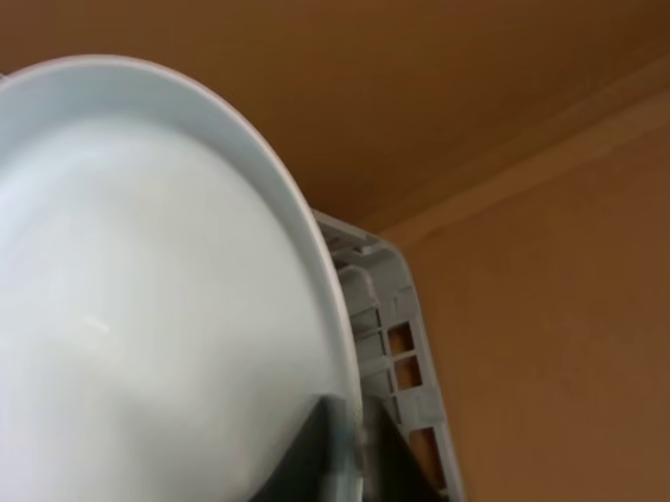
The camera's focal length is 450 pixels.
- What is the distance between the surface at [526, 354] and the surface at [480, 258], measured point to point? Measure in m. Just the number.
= 0.096
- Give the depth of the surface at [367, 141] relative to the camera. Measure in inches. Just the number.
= 14.9
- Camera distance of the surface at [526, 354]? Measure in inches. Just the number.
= 14.5
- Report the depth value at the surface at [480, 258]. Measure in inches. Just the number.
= 16.4
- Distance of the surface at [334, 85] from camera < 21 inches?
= yes
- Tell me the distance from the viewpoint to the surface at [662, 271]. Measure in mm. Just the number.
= 324
